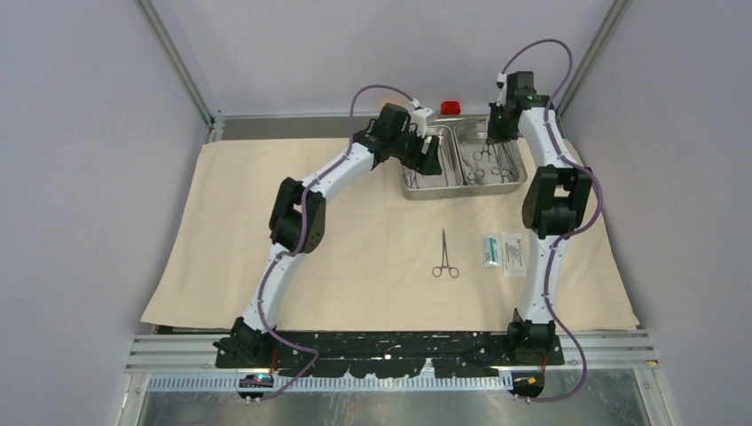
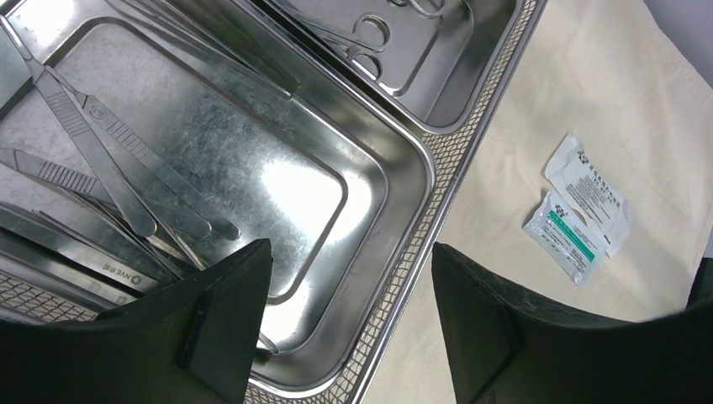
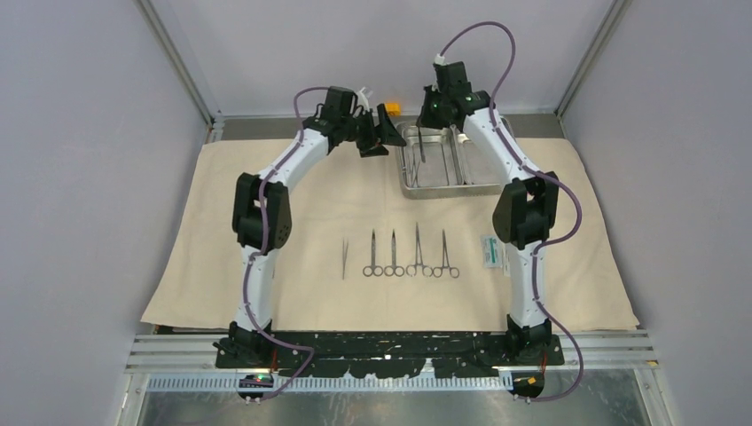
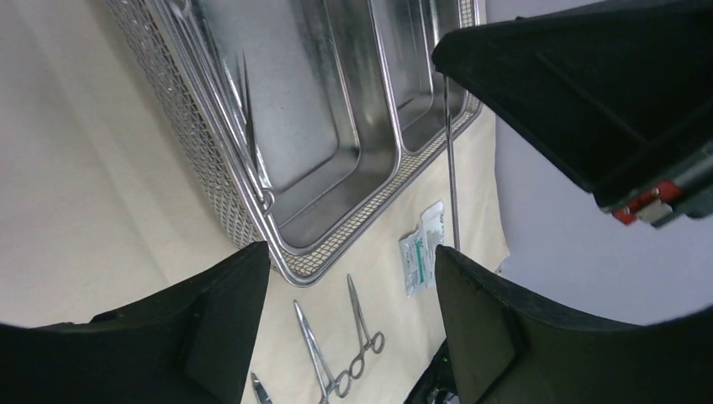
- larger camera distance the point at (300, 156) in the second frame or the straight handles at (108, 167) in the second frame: the point at (300, 156) in the second frame
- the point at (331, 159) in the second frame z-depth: 243 mm
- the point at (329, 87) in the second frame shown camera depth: 212 mm
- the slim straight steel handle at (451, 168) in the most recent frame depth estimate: 531 mm
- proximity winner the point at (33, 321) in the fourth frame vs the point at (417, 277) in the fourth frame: the point at (33, 321) in the fourth frame
